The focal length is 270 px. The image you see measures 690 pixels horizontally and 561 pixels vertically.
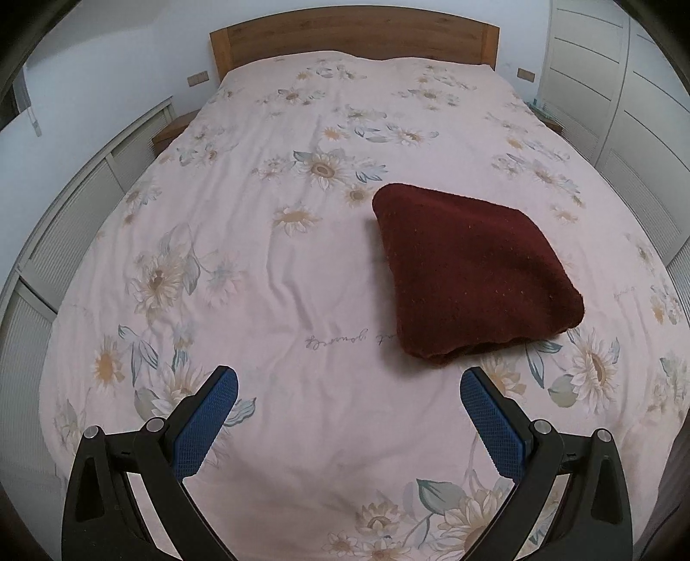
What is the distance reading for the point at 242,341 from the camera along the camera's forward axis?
29.6 cm

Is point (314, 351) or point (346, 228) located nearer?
point (314, 351)

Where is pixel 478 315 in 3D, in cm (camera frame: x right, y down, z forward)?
(12.6, 2.3, 23.1)

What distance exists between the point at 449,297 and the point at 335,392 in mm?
151

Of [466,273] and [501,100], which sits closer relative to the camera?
[466,273]

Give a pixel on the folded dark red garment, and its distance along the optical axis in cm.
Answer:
(469, 271), 25.5 cm

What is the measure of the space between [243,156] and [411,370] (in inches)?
23.79

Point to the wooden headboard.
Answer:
(354,41)

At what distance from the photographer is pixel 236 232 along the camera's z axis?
0.397 m

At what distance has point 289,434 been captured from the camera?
0.241 metres

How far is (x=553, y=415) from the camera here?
0.740 feet

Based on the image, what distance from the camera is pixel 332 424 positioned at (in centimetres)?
24.7

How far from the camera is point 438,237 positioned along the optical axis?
0.274 meters

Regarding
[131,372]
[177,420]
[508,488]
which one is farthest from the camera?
[131,372]

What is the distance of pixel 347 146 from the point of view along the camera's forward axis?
1.819 ft

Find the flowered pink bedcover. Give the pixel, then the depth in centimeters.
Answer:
[258,268], 35.4 centimeters

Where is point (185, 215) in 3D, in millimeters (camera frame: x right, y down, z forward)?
(-318, -150, 438)

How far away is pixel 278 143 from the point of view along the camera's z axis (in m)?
0.586

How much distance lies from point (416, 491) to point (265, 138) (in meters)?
0.798

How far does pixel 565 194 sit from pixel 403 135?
44.8cm
